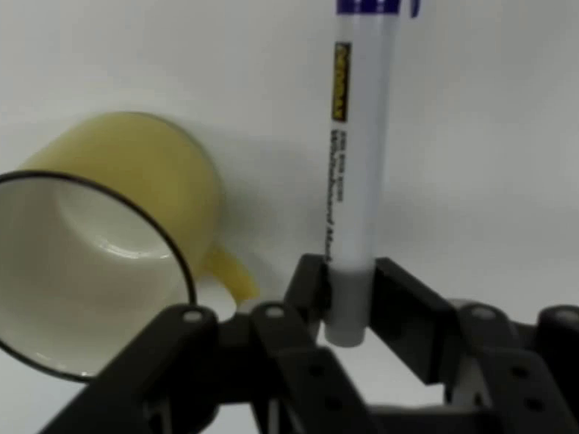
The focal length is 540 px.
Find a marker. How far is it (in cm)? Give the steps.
Location: (362, 142)
Edge pixels: (330, 148), (383, 153)
Span in the image = sqrt((383 - 330)**2 + (153 - 148)**2) = 53 px
Actual span ~ 1.4 cm
Distance from the camera = focal length * actual span / span in the image = 540 * 1.4 / 53 = 14.3 cm
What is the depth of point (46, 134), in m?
0.263
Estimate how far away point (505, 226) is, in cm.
26.2
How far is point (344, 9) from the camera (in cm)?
13.0
